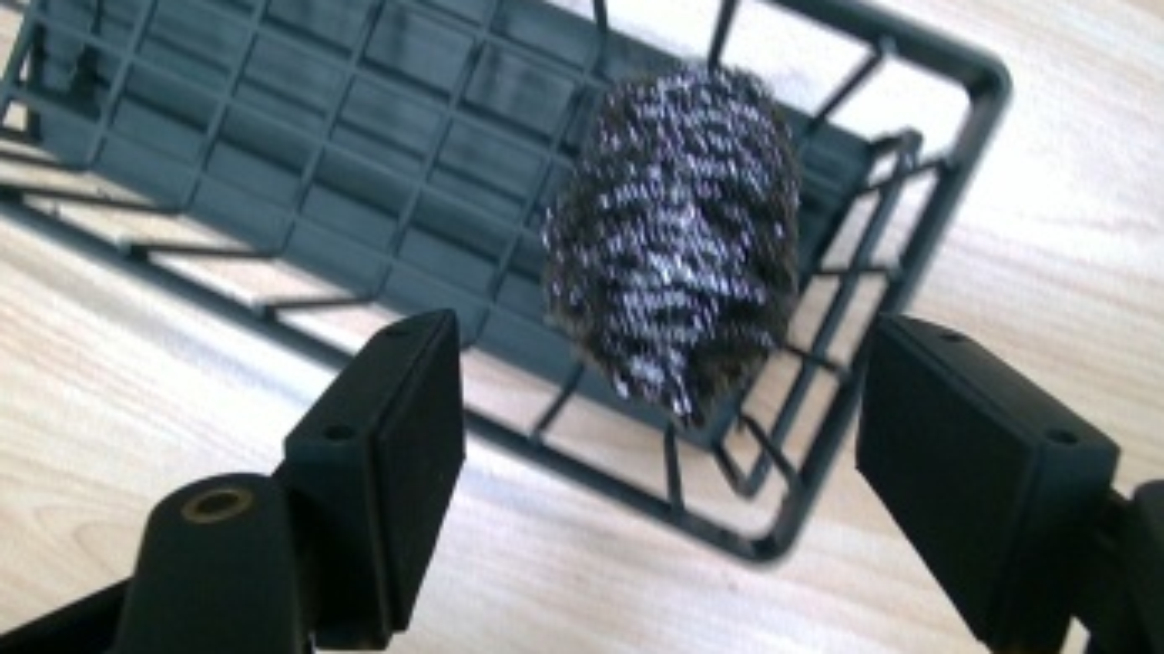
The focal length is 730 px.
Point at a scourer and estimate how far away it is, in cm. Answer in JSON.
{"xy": [669, 219], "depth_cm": 13.0}
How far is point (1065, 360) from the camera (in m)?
0.215
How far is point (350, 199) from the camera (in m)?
0.205
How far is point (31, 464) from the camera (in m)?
0.242
